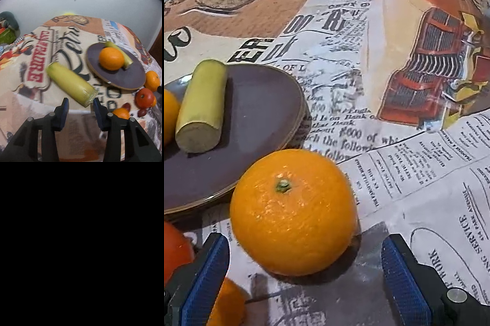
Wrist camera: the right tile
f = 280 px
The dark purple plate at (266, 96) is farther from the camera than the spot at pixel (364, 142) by four centimetres.
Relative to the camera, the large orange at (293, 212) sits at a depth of twelve centimetres.
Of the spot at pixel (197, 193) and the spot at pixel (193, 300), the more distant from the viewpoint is the spot at pixel (197, 193).
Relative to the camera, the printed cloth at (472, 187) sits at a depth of sixteen centimetres.
